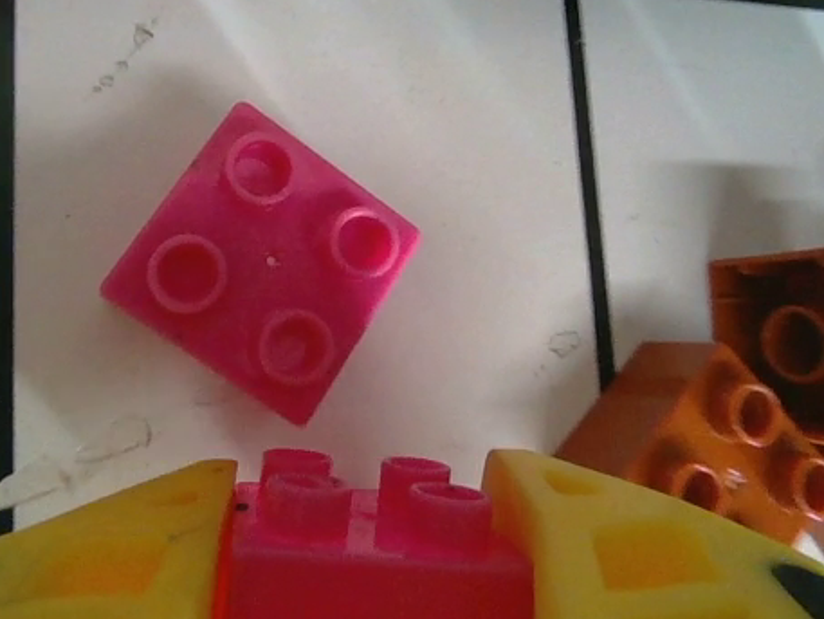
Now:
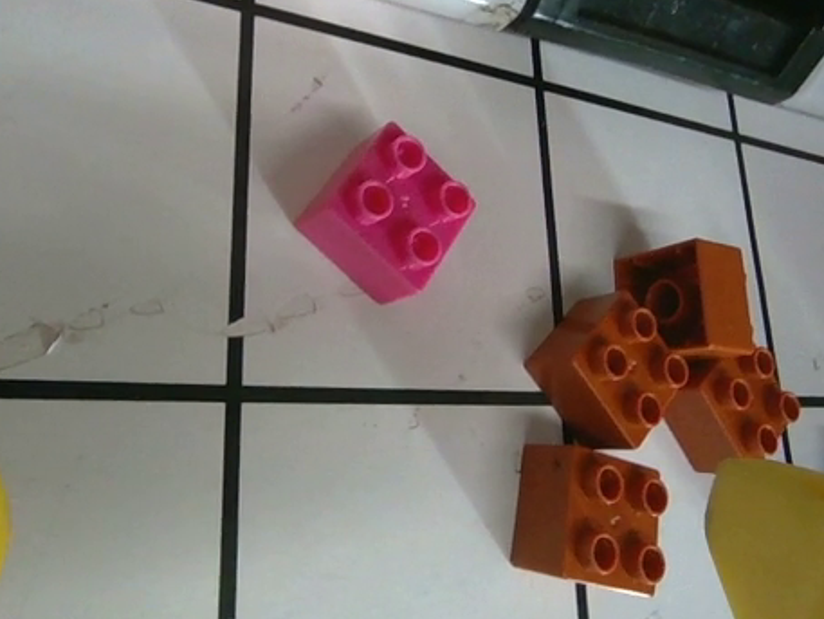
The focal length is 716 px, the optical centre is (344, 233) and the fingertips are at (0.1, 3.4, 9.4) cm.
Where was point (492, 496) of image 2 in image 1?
out of view
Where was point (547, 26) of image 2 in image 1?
out of view
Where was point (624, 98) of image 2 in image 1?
out of view
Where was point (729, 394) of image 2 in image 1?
out of view
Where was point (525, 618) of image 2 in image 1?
out of view
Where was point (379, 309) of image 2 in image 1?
[273, 419]
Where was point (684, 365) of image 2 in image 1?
out of view
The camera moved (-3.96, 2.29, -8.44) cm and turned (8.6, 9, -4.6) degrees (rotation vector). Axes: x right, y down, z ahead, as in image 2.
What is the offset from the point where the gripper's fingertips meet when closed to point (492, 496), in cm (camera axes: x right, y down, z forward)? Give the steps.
Match in image 1: out of view, so can't triangulate
Estimated depth ≈ 18.7 cm
Right of the camera = (x - centre x) · depth / focal length = (492 - 344) · 18.7 / 716 = 3.9 cm
Down from the camera = (y - centre y) · depth / focal length = (496 - 233) · 18.7 / 716 = 6.9 cm
From the fingertips = (right, down, depth) - fingertips = (3.9, 6.9, 18.7) - (0.1, 3.4, 9.4) = (3.8, 3.5, 9.3) cm
Between the fingers? no
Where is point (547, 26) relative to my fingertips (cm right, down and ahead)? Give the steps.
Match in image 1: out of view, so can't triangulate
Estimated depth ≈ 19.5 cm
Right of the camera = (x - centre x) · depth / focal length = (547 - 344) · 19.5 / 716 = 5.5 cm
Down from the camera = (y - centre y) · depth / focal length = (26 - 233) · 19.5 / 716 = -5.6 cm
From the fingertips = (right, down, depth) - fingertips = (5.5, -5.6, 19.5) - (0.1, 3.4, 9.4) = (5.4, -9.0, 10.1) cm
Between the fingers? no
